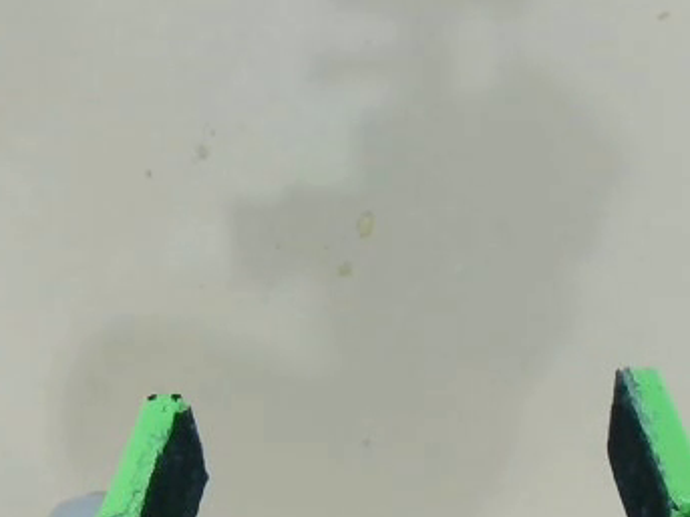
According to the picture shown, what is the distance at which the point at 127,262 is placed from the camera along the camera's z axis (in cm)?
32.9

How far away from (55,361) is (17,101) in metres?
0.127

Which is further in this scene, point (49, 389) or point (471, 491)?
point (471, 491)

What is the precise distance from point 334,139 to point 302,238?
0.047 metres

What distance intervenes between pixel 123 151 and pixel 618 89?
22.6 centimetres

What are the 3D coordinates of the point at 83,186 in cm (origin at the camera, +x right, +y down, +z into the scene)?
(-12.0, -3.2, 31.8)

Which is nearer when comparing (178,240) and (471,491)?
(178,240)

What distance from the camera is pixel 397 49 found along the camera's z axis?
0.305 metres

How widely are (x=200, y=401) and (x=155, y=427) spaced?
232 millimetres

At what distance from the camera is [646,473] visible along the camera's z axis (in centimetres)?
10.5

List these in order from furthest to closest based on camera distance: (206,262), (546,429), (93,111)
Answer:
(546,429), (206,262), (93,111)

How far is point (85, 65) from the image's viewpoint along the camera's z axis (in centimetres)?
30.3

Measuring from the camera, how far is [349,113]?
0.312m

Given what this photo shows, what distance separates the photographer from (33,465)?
35.8 centimetres

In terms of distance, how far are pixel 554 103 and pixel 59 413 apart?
0.935 ft

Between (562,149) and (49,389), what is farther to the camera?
(49,389)

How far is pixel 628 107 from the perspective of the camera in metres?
0.313

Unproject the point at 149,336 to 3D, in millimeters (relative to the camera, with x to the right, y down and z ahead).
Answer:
(-93, 38, 339)

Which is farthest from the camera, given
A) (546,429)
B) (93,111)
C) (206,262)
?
(546,429)

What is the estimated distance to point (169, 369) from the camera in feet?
1.129

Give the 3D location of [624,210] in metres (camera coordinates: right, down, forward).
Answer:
(0.132, -0.022, 0.327)

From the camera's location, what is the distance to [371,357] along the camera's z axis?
344mm

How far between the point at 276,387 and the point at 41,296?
4.82 inches
